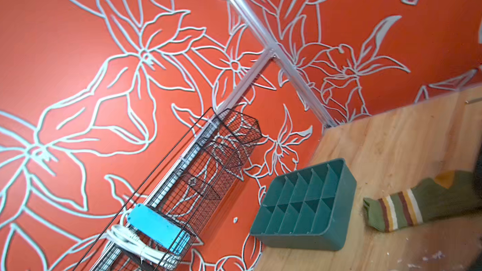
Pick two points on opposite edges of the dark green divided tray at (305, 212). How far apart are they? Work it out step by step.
True size ≈ 24.4 cm
Edge pixels: (300, 248), (305, 168)
Apparent size = sqrt((305 - 300)^2 + (248 - 168)^2) = 80 px
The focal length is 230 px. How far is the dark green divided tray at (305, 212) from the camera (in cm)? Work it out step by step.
Distance = focal length * true size / apparent size = 230 * 24.4 / 80 = 70.2 cm
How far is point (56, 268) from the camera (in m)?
0.52
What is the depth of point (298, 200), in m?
0.73
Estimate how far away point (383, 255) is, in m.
0.48
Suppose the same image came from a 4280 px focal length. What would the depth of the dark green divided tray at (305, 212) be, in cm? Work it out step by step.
Distance = focal length * true size / apparent size = 4280 * 24.4 / 80 = 1305.4 cm
